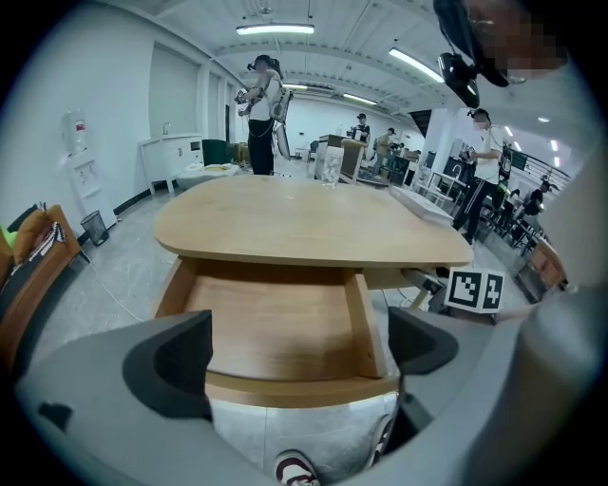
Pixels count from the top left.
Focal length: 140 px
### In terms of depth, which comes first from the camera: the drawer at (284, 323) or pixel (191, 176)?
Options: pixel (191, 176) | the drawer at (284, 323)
the drawer at (284, 323)

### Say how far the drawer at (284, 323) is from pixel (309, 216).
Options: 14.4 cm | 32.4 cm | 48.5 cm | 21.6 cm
21.6 cm

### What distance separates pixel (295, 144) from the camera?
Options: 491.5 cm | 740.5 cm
491.5 cm

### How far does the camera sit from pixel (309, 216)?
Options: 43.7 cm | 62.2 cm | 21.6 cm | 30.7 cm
30.7 cm

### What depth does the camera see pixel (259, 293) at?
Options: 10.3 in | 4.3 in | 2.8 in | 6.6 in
10.3 in

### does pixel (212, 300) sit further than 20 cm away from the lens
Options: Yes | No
Yes

